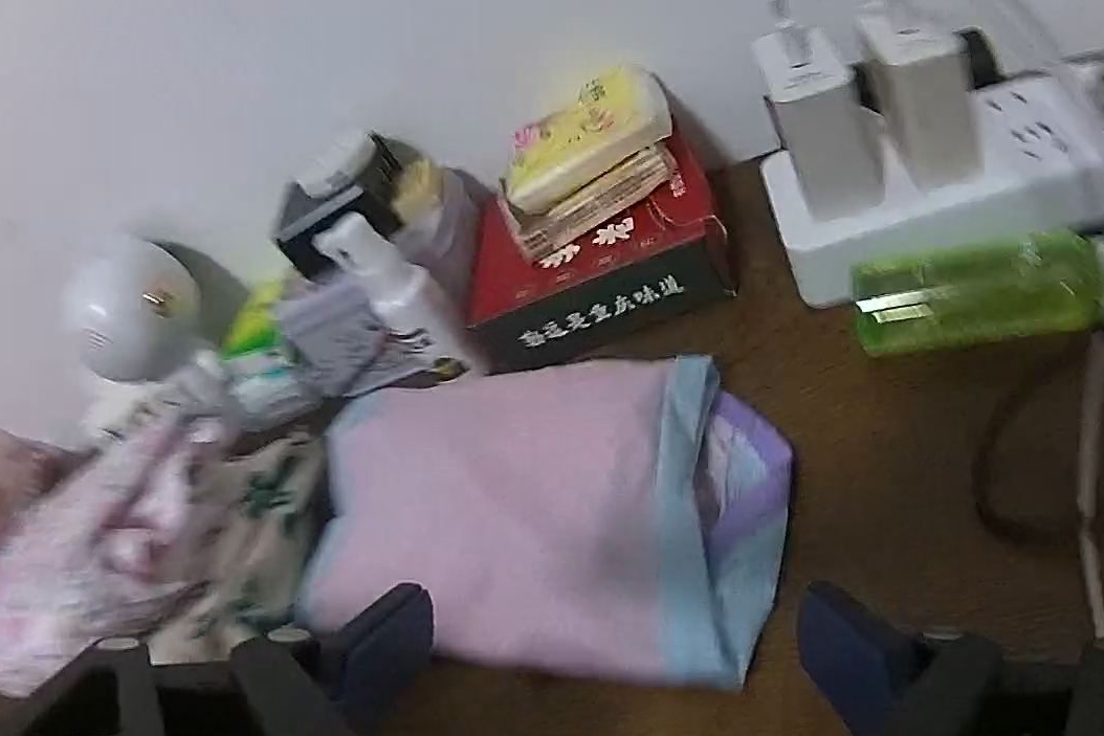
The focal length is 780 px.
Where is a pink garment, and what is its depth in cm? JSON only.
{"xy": [510, 515], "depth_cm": 24.8}
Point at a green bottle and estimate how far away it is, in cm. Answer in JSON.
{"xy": [984, 289], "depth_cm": 22.7}
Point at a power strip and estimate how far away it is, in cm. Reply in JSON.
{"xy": [984, 190], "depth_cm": 24.2}
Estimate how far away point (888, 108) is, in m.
0.25
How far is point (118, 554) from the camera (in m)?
0.23
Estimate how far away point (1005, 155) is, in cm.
24.7
